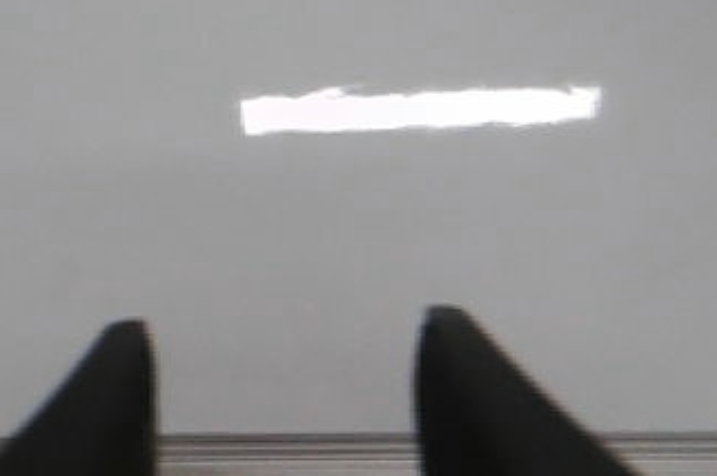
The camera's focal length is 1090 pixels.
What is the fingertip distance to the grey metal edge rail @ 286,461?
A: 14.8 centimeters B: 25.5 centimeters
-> B
